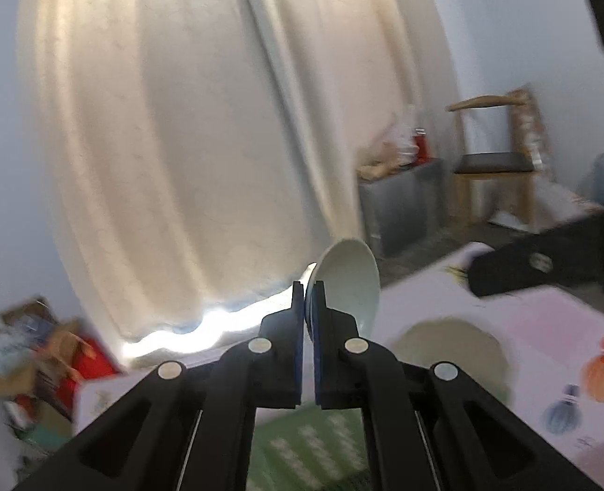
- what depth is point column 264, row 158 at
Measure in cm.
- Depth: 126.7 centimetres.
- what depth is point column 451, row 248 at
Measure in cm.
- Depth: 137.9 centimetres.
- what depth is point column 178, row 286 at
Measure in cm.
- Depth: 127.7 centimetres.
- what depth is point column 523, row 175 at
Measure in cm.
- Depth: 97.5 centimetres.
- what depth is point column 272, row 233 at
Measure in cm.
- Depth: 136.3 centimetres.
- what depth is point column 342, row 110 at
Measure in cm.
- Depth: 138.8 centimetres.
